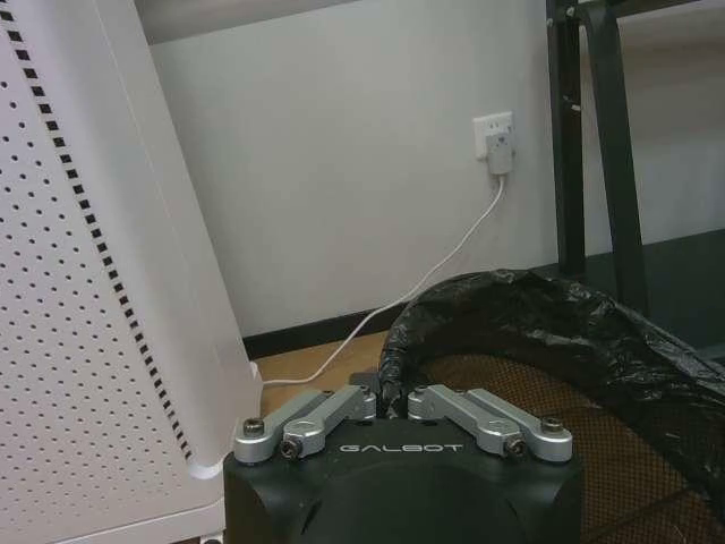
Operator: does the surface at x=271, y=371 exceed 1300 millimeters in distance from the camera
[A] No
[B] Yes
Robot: A
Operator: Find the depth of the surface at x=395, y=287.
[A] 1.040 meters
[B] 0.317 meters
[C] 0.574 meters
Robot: A
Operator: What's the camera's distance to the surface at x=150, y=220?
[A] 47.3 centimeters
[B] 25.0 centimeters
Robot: A
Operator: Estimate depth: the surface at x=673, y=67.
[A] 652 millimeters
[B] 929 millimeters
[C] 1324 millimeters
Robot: B
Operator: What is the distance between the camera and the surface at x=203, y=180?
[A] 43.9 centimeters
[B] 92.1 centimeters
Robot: B
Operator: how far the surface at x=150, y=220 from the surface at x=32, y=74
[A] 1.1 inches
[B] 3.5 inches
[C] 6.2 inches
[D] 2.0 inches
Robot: C
